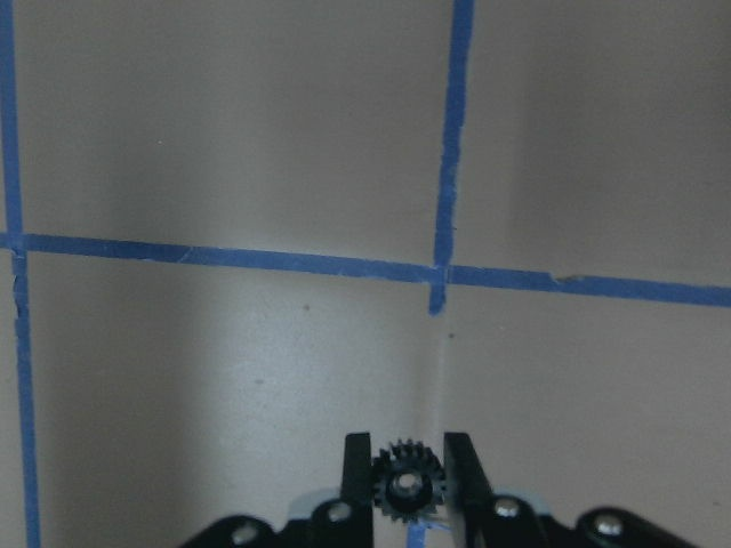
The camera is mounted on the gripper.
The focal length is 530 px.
Q: what is distance between the surface at column 508, row 24 and the surface at column 466, row 179
In centimeters, please. Use a full sentence.
A: From the surface at column 508, row 24 to the surface at column 466, row 179 it is 7.5 cm.
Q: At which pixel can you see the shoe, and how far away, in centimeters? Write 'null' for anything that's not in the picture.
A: null
Q: Please report the distance between the lens and the small black bearing gear. In centimeters, please. Use a full sentence. Write 'null' for anything that's not in the picture.
A: The camera is separated from the small black bearing gear by 15.5 cm.
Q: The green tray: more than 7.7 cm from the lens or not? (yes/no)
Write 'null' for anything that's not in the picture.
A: null
